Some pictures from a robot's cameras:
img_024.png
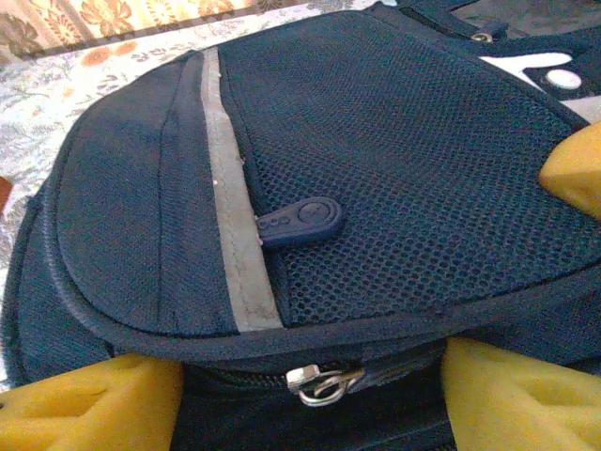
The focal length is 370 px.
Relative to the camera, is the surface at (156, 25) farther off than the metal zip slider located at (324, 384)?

Yes

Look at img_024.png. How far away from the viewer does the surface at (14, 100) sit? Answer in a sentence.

The range from the camera to the surface at (14, 100) is 448 millimeters.

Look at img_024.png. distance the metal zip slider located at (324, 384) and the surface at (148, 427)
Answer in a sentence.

The distance separating the metal zip slider located at (324, 384) and the surface at (148, 427) is roughly 39 millimeters.

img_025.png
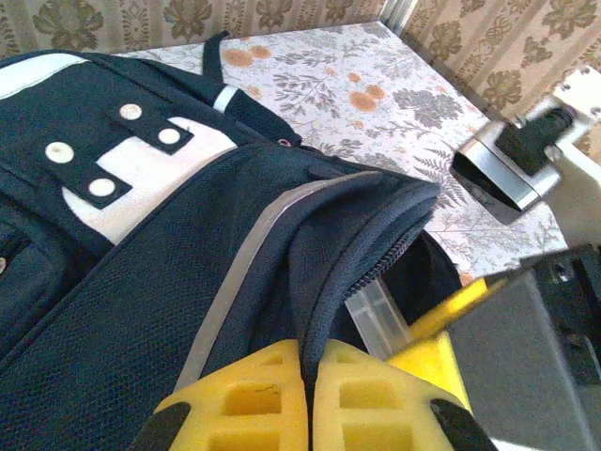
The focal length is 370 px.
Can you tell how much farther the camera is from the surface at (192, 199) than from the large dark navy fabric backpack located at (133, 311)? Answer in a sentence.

Subtracting the depth of the large dark navy fabric backpack located at (133, 311) from that of the surface at (192, 199) gives 47 millimeters.

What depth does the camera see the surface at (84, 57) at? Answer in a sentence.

The surface at (84, 57) lies at roughly 285 millimeters from the camera.

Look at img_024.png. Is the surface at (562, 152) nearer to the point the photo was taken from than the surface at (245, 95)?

Yes

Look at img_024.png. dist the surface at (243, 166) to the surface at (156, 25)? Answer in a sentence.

From the surface at (243, 166) to the surface at (156, 25) it is 481 millimeters.

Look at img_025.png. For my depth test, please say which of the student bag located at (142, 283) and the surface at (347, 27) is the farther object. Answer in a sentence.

Between the student bag located at (142, 283) and the surface at (347, 27), the more distant from the lens is the surface at (347, 27).

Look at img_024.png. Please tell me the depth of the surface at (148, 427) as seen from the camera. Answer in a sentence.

The z-distance from the camera to the surface at (148, 427) is 77 millimeters.

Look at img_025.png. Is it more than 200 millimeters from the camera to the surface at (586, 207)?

No

